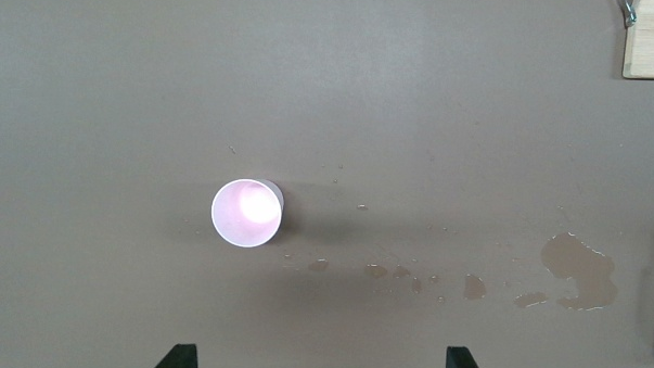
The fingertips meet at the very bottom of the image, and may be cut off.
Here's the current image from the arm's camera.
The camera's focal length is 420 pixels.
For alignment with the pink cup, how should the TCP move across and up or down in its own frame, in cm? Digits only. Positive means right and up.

(-12.1, 1.9)

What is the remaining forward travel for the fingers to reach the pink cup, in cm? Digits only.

36.8

